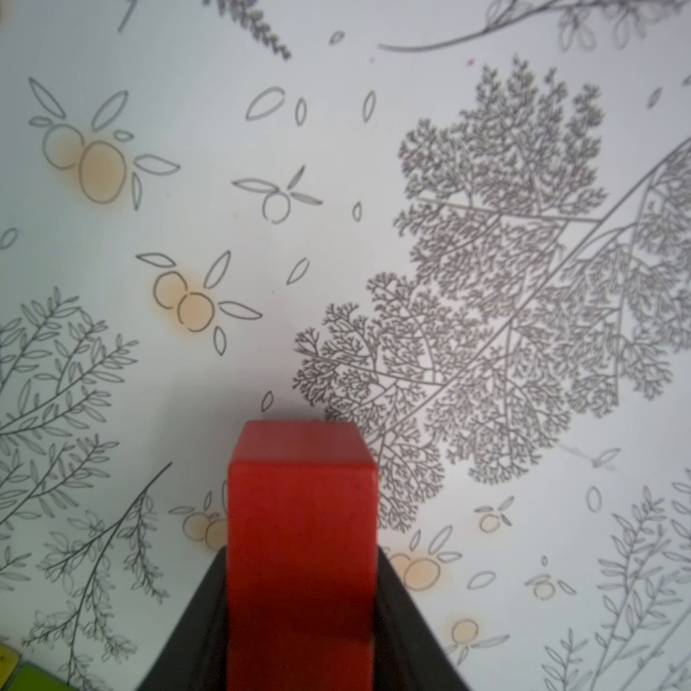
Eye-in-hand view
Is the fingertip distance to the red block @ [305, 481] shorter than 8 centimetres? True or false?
True.

